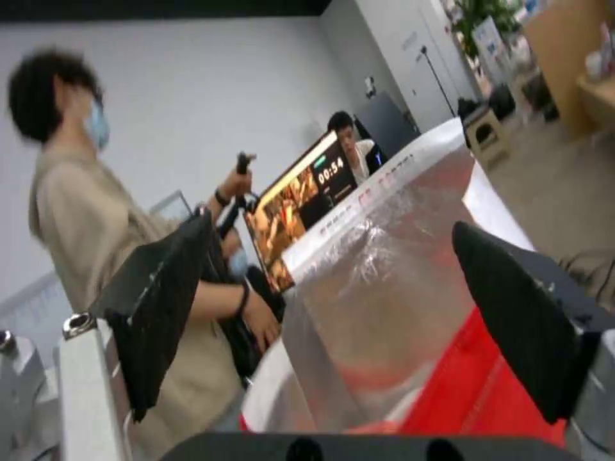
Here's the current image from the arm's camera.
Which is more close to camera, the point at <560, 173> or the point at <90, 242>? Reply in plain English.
Looking at the point at <560, 173> and the point at <90, 242>, the camera sits closer to the point at <90, 242>.
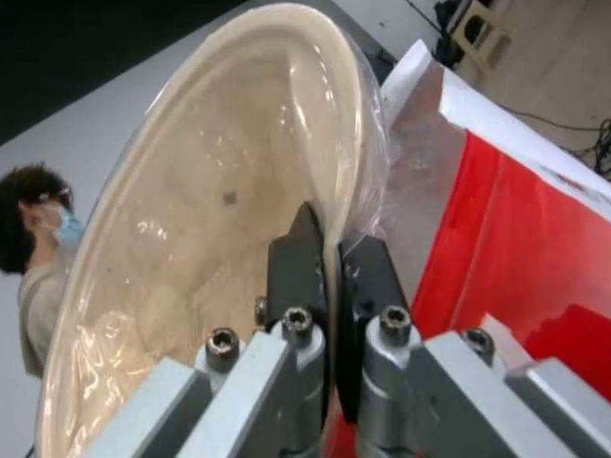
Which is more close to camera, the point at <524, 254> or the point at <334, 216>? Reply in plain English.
Looking at the point at <524, 254> and the point at <334, 216>, the camera sits closer to the point at <334, 216>.
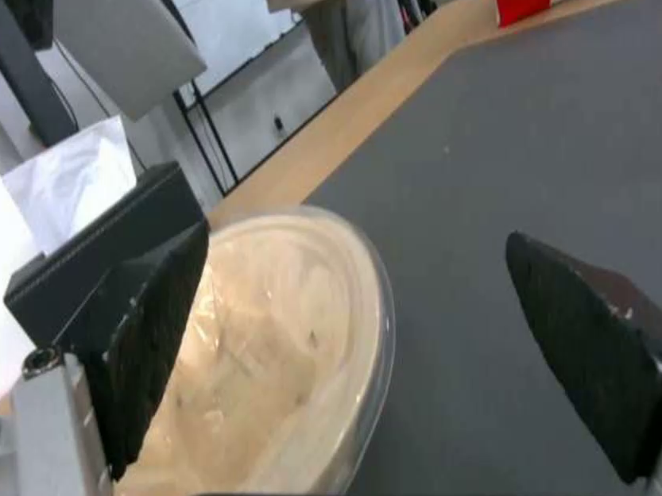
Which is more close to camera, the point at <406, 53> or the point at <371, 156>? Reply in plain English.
Looking at the point at <406, 53> and the point at <371, 156>, the camera sits closer to the point at <371, 156>.
